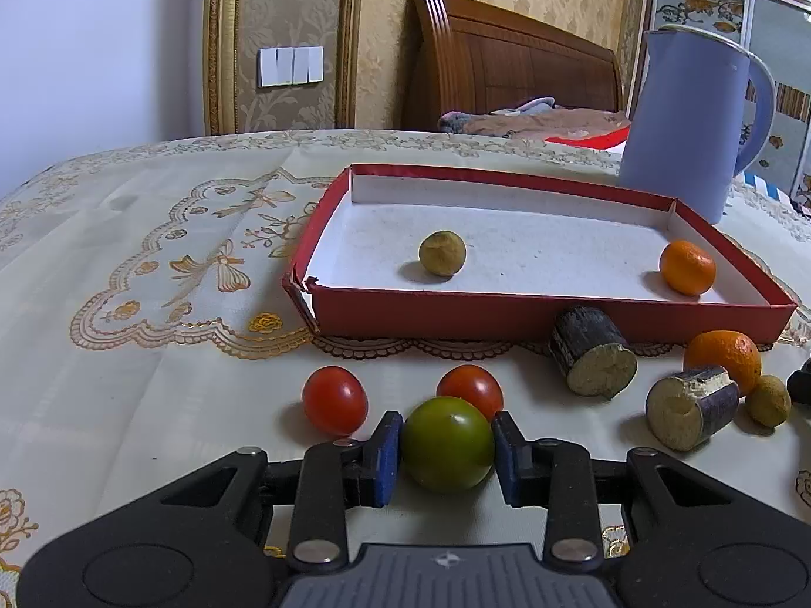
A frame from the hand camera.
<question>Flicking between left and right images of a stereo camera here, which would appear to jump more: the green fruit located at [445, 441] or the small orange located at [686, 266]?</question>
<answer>The green fruit.</answer>
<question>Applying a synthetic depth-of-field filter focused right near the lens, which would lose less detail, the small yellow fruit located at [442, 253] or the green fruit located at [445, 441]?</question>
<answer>The green fruit.</answer>
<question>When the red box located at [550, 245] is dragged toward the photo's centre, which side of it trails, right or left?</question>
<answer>Right.</answer>
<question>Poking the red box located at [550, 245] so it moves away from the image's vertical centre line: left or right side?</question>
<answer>Left.</answer>
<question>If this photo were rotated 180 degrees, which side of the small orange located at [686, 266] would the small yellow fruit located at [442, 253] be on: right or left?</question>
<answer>Right.</answer>
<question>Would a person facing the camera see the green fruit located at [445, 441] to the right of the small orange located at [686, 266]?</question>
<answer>Yes.</answer>
